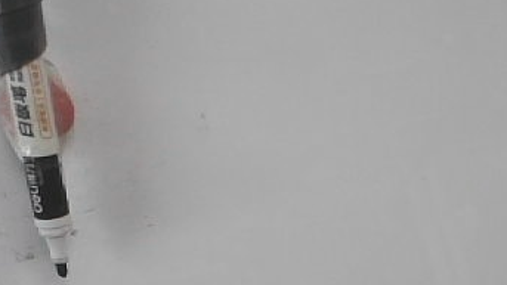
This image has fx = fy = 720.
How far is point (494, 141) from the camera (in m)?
0.38
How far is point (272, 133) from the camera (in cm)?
34.8
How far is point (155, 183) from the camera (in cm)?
34.3
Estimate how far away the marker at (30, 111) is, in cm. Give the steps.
Actual size ≈ 1.8 cm
Edge pixels: (7, 116), (52, 108)
Size in the image = sqrt((52 - 7)^2 + (116 - 108)^2) = 46 px
Distance = focal length * actual size / size in the image = 720 * 1.8 / 46 = 28.2 cm
